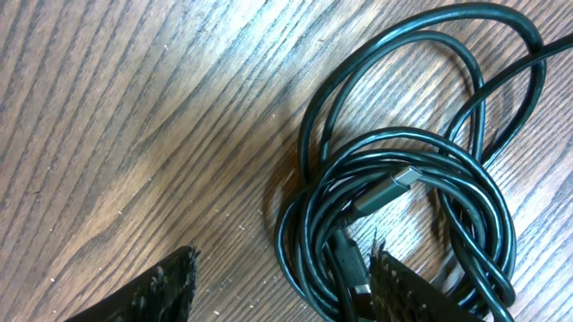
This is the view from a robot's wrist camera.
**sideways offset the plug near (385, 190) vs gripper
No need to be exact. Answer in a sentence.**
I need to move sideways to line up with the plug near (385, 190), and the move is 4 cm right.

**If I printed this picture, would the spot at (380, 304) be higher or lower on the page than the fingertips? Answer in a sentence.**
In the picture, the spot at (380, 304) appears lower than the fingertips.

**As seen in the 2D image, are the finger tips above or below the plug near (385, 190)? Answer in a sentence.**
The finger tips appear below the plug near (385, 190) in the 2D image.

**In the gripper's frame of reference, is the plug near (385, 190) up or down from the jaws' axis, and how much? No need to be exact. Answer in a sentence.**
In the eye-in-hand camera, the up/down gap between the gripper's aim and the plug near (385, 190) is 1 cm up.

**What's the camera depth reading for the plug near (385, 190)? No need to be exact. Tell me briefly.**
The plug near (385, 190) sits 11 cm from the camera.

